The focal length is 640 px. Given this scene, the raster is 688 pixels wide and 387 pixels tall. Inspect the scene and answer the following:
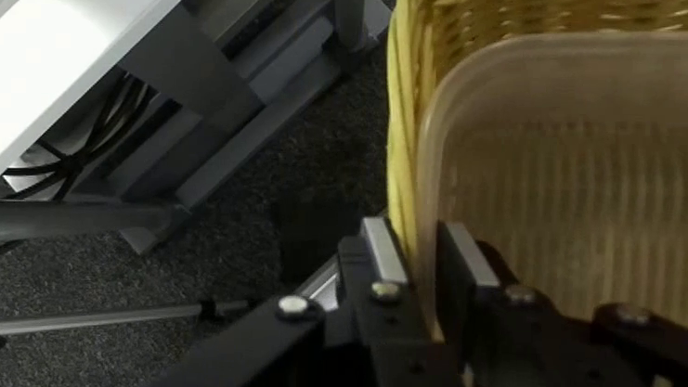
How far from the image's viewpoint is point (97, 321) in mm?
804

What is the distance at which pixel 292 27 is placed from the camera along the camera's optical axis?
3.603ft

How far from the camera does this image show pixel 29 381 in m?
1.136

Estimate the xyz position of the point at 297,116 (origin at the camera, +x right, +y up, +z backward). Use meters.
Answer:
(-0.085, 0.138, -1.142)

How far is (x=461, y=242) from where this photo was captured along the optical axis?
0.155 metres

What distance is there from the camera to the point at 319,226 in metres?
1.130

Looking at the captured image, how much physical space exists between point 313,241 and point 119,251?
0.361 m

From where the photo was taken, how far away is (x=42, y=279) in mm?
1140

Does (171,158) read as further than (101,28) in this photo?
Yes

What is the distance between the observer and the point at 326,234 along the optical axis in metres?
1.129

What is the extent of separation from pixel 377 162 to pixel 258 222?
236mm

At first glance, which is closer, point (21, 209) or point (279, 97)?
point (21, 209)

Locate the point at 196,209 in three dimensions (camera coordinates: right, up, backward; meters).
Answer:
(-0.264, -0.028, -1.112)

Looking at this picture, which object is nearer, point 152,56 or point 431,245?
point 431,245

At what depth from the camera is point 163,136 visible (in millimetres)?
1084

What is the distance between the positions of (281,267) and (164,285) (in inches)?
8.62

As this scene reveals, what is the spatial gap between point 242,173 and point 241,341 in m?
1.042

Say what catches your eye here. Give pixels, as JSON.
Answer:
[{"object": "pale translucent container", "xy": [658, 83]}]
